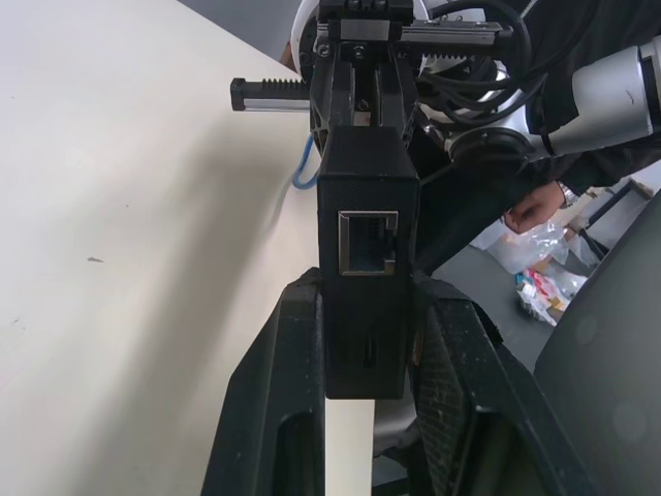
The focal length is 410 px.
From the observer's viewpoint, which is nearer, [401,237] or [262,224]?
[401,237]

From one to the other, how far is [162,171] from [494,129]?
25.5 cm

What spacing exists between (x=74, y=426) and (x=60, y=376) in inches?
0.87

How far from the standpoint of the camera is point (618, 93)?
0.280m

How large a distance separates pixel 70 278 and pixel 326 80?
0.158 m

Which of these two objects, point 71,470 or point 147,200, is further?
point 147,200

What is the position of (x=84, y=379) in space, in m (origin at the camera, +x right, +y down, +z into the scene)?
(-0.105, 0.055, 0.171)

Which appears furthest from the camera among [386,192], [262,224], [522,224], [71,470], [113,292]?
[522,224]

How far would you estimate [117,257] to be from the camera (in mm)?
223

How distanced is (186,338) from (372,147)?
6.15 inches

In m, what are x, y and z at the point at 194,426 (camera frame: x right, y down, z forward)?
(-0.061, 0.080, 0.182)

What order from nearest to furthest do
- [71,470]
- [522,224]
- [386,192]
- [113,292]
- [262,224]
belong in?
[386,192] → [71,470] → [113,292] → [262,224] → [522,224]

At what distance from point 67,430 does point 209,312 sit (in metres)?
0.089

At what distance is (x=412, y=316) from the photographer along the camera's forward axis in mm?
88

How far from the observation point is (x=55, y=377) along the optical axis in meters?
0.165

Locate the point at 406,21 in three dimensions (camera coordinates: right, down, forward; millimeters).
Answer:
(29, -89, 156)

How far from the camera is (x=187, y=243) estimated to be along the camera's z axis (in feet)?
0.852

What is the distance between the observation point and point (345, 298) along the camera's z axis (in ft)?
0.293

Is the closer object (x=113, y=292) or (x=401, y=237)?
(x=401, y=237)

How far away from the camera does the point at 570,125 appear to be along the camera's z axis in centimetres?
30.5

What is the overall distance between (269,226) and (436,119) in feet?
0.542

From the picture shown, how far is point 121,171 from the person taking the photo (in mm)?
273

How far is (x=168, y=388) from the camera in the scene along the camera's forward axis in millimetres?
187
